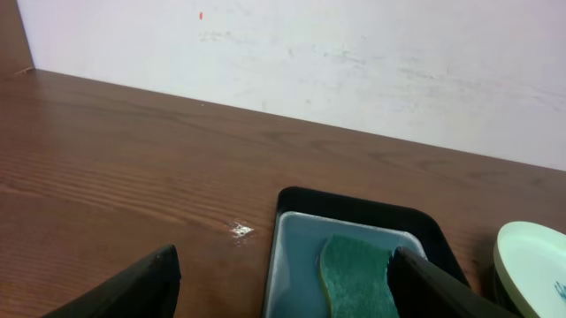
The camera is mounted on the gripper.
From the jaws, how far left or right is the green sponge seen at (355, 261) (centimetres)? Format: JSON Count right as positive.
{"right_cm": 7}
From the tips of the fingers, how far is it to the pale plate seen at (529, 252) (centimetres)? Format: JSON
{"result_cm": 39}
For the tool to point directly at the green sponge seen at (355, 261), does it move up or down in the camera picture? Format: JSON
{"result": "down"}
